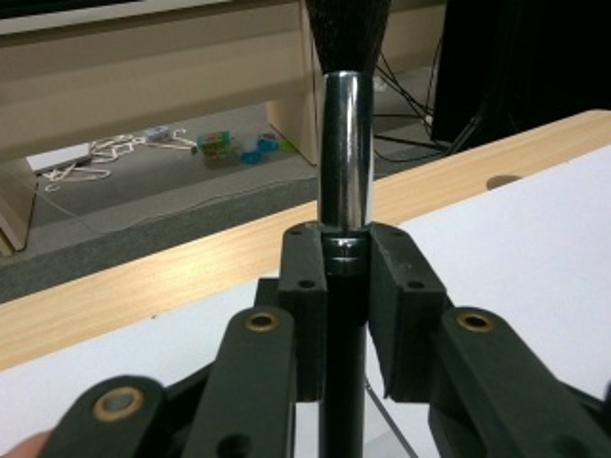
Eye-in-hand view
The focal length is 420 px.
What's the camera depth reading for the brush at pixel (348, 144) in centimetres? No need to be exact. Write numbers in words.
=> nine centimetres
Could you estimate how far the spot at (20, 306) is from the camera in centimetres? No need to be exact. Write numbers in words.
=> thirty-three centimetres
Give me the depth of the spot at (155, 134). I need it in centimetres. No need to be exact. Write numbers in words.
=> two hundred twenty centimetres
